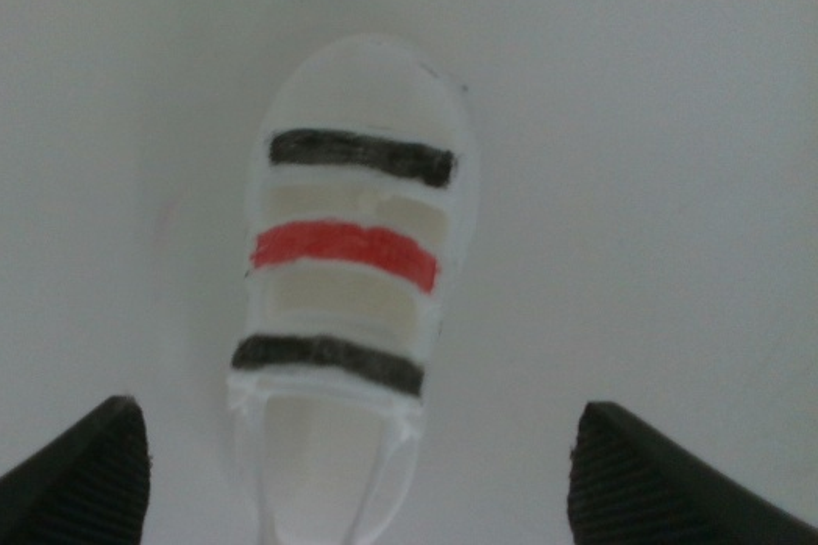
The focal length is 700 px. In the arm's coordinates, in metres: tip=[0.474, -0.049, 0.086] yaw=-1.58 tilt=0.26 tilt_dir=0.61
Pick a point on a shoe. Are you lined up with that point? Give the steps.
Shoe: pixel (350, 264)
Going straight down, the gripper lands at: (369, 404)
Offset right in the picture ~ -0.005 m
Offset up in the picture ~ 0.027 m
Picture right, in the arm's axes = (cos(yaw), sin(yaw)) = (cos(-1.58), sin(-1.58)) = (-0.009, -1.000)
Picture up, in the arm's axes = (-sin(yaw), cos(yaw)) = (1.000, -0.009)
Move = offset right * picture right + offset up * picture up = -0.005 * (-0.009, -1.000) + 0.027 * (1.000, -0.009) = (0.027, 0.005) m
Target = tip + move = (0.474, -0.049) + (0.027, 0.005) = (0.501, -0.044) m
Distance to move = sqrt(0.027**2 + 0.005**2) = 0.027 m
Lined up (within 0.02 m)? 0.027 >= 0.02, so no
